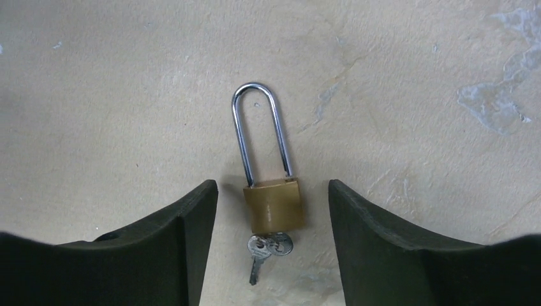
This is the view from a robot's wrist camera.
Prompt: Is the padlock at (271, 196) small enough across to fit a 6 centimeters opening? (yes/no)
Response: yes

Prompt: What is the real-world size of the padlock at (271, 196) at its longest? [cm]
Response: 8.1 centimeters

